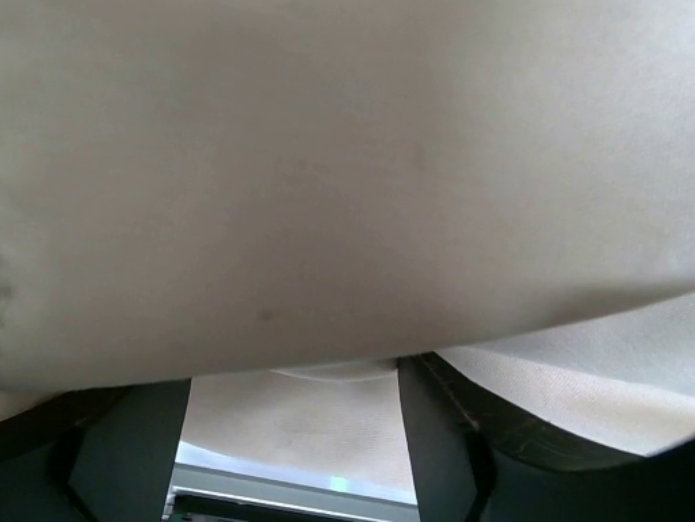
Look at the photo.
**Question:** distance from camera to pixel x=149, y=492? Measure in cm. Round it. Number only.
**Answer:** 11

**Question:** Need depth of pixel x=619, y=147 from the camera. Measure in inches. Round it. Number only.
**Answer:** 4

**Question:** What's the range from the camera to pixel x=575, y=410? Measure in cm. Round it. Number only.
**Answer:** 14

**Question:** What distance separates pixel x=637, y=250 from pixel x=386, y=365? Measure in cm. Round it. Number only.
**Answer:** 7

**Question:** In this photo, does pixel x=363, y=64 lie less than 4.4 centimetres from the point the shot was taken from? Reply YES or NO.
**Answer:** NO

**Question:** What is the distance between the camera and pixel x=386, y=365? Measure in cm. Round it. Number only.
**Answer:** 14

